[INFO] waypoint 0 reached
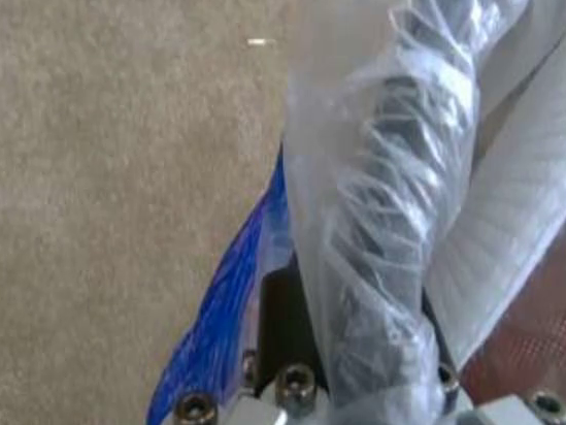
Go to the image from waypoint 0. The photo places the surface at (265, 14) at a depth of six hundred fifty-eight millimetres.
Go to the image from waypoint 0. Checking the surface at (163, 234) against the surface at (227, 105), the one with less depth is the surface at (163, 234).
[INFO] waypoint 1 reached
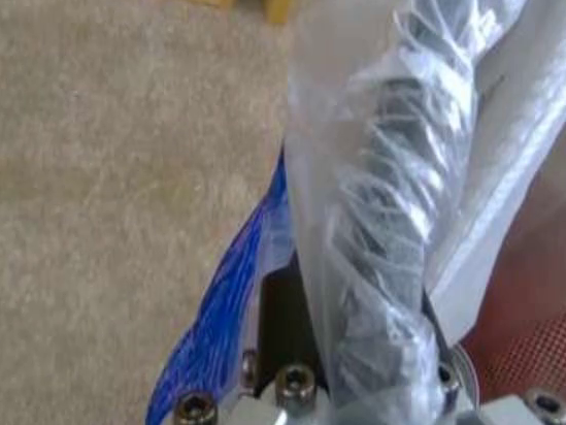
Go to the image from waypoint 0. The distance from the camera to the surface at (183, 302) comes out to four hundred thirty-six millimetres.
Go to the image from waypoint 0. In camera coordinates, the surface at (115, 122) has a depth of five hundred millimetres.
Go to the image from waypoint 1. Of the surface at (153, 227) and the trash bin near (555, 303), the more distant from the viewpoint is the surface at (153, 227).
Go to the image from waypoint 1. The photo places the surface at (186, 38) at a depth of six hundred eighty-seven millimetres.
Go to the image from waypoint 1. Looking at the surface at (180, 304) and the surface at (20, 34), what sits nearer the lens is the surface at (180, 304).
